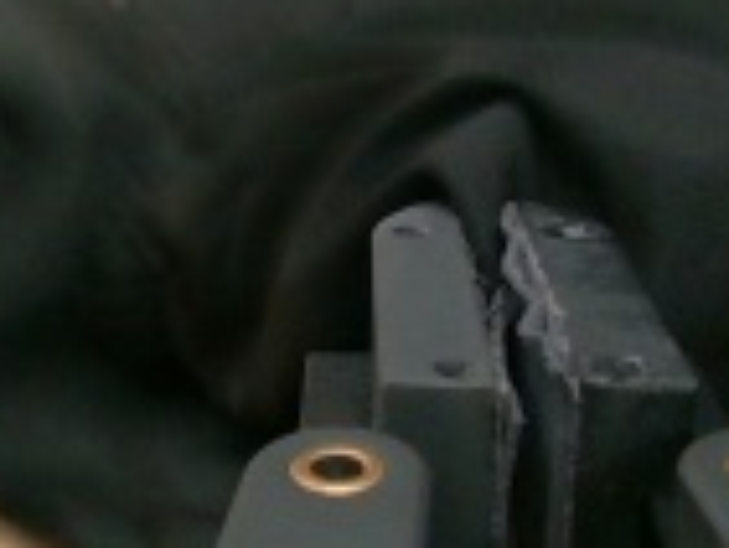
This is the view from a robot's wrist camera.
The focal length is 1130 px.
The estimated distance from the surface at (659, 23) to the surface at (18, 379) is 12.6 cm.
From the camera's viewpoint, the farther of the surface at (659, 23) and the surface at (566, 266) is the surface at (659, 23).
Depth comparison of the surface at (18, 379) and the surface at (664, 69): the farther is the surface at (18, 379).
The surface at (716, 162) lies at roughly 13.6 cm from the camera.
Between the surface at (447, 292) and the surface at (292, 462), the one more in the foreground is the surface at (292, 462).
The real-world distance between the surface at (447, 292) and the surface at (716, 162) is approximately 5.6 cm.
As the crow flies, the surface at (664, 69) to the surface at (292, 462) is 9.9 cm.
